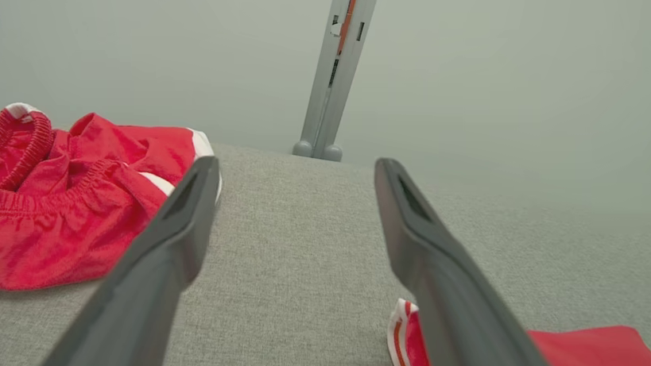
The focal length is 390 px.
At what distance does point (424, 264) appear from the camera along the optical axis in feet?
0.26

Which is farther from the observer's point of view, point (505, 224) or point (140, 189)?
point (505, 224)

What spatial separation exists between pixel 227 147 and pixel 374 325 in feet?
0.94

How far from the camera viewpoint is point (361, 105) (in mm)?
800

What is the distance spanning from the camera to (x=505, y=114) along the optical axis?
85.9cm

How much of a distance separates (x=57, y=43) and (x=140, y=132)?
1.558 feet

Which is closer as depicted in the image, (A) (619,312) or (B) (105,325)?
(B) (105,325)

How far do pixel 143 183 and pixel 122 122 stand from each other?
55.5cm

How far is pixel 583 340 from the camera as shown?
28.2 centimetres

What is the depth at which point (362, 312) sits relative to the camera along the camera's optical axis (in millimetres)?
293

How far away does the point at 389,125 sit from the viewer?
0.83 m

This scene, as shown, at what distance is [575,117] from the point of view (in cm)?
89.0

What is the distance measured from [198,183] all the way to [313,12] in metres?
0.67

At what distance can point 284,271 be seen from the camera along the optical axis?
12.01 inches

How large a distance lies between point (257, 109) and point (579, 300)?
1.953 ft

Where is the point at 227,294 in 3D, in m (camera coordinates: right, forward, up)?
(-0.069, 0.274, -0.078)

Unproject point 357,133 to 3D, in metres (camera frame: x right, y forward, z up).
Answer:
(0.067, 0.834, 0.106)

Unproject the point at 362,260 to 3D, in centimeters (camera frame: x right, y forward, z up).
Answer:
(3.1, 33.9, -6.4)

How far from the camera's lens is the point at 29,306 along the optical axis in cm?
22.6

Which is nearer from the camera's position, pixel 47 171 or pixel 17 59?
pixel 47 171

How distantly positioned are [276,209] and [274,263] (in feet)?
0.23

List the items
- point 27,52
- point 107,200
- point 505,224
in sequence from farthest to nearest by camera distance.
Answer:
point 27,52 > point 505,224 > point 107,200

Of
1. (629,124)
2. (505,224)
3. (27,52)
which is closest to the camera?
(505,224)
